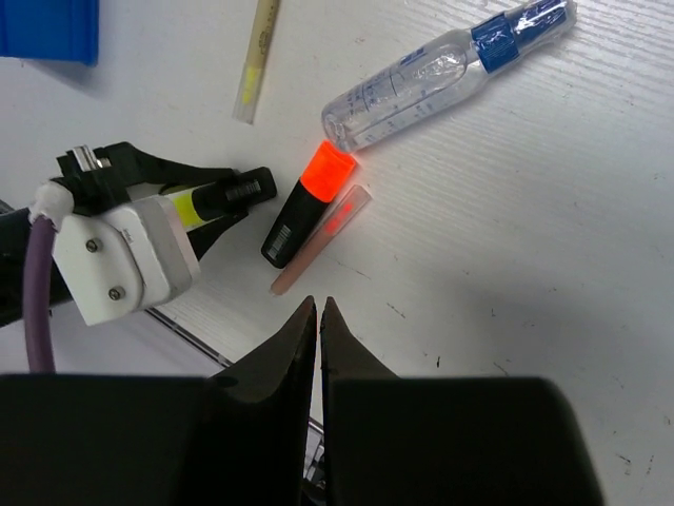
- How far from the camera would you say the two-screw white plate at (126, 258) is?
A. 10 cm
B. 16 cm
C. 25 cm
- B
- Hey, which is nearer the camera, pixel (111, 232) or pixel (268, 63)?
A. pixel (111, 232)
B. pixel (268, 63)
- A
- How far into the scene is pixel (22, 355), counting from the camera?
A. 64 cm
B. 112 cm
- A
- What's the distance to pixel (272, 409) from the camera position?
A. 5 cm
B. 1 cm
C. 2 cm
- A
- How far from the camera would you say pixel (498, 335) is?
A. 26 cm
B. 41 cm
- A
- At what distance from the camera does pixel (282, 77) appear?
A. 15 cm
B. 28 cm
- B
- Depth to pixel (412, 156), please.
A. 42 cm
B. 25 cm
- B
